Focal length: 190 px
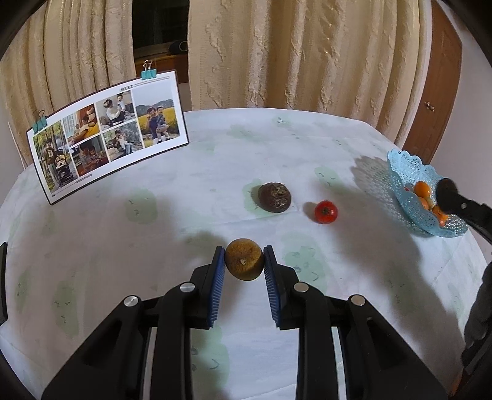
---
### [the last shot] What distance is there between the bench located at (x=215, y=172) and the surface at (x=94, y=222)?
Close to 18.6 centimetres.

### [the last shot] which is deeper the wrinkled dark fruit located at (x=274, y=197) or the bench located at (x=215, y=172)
The bench.

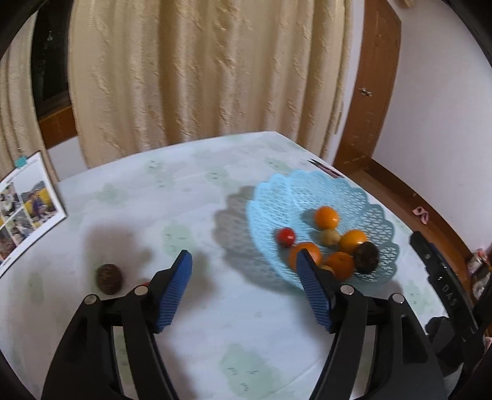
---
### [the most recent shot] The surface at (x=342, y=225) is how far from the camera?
Close to 27.5 centimetres.

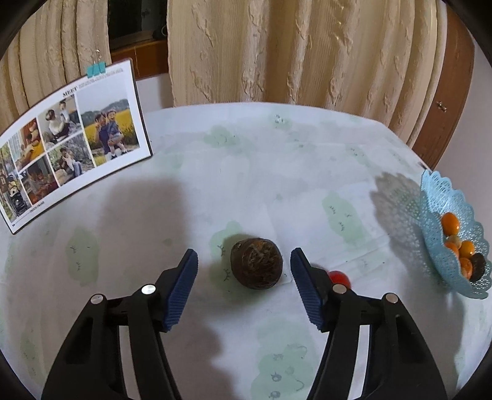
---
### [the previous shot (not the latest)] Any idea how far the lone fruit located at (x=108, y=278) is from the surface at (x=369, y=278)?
About 31.0 centimetres apart.

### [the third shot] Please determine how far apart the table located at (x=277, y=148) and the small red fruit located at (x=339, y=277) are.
Roughly 19.3 centimetres in a straight line.

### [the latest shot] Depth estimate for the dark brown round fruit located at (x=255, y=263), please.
The depth is 12.6 centimetres.

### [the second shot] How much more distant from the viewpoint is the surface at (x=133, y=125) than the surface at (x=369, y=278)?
The surface at (x=133, y=125) sits 27.8 centimetres further back.

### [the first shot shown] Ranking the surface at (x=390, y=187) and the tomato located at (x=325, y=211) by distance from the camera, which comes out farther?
That's the surface at (x=390, y=187).

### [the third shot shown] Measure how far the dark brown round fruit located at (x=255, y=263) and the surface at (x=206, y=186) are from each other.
Best guess: 10.7 centimetres.

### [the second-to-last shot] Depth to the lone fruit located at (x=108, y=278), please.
Around 16.6 centimetres.

